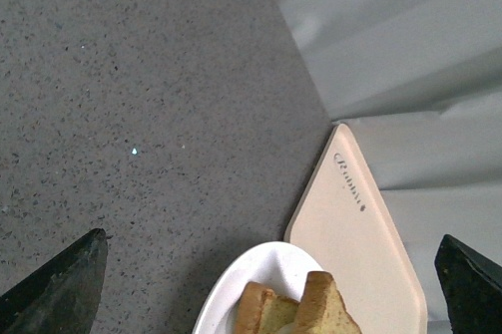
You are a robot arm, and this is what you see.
From the gripper's perspective, how far above or below its aim is the plate at 207,327? Tell me briefly. Answer: Estimate: 0.133 m down.
Looking at this photo, what's the depth of the plate at 207,327? Tell me briefly. Answer: About 0.242 m from the camera.
Looking at the image, how far left or right of the fingertips is the plate at 207,327? Tell me briefly. Answer: Probably 0.024 m to the left.
